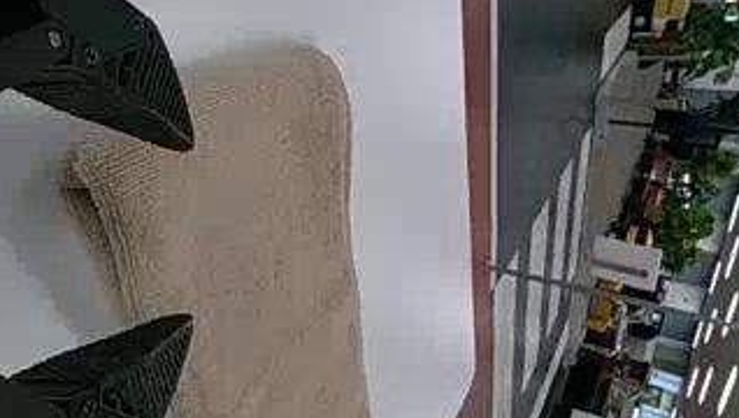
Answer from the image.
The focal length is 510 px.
Seen from the camera, the surface at <551, 231> lies at a depth of 5.17 m.
Seen from the camera, the surface at <726, 145> lies at a depth of 10.92 m.
Seen from the camera, the surface at <726, 182> lies at a depth of 10.77 m.
Seen from the camera, the surface at <184, 15> lies at a depth of 0.25 m.
Seen from the camera, the surface at <633, 279> lies at a depth of 6.86 m.
Seen from the camera, the surface at <328, 342> lies at a depth of 0.38 m.
Straight-line distance, the surface at <551, 231> to the surface at <184, 15>: 5.31 m.
The surface at <726, 182> and the surface at <524, 87> sit about 9.74 m from each other.
